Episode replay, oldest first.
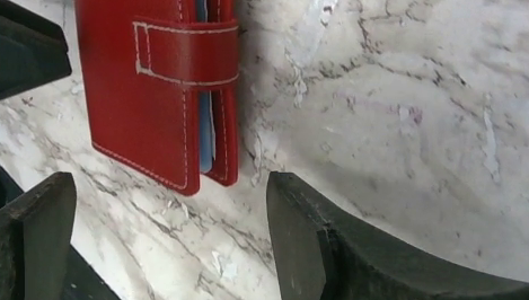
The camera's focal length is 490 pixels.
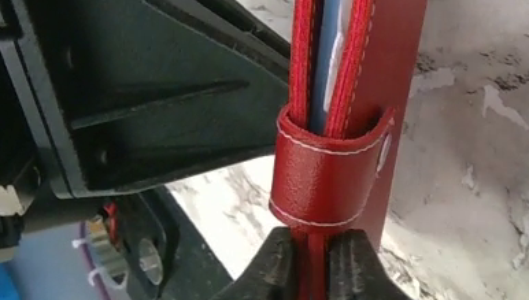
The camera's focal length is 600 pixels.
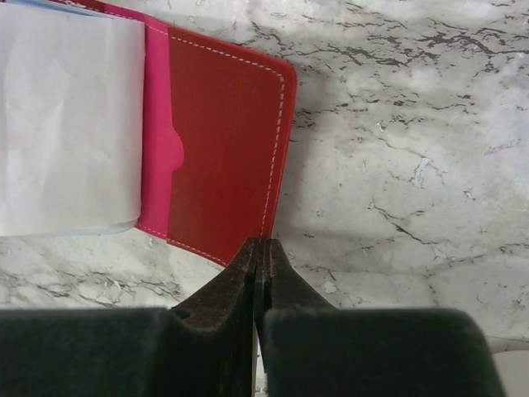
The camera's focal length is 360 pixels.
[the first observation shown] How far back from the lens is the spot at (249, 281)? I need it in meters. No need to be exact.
Approximately 0.21 meters.
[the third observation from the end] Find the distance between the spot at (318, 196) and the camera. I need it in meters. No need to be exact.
Approximately 0.12 meters.
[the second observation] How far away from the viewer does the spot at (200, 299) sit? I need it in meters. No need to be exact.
Approximately 0.36 meters.
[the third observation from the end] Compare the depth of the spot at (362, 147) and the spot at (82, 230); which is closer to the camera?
The spot at (362, 147).
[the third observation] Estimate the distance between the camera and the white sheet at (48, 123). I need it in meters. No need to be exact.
Approximately 0.14 meters.
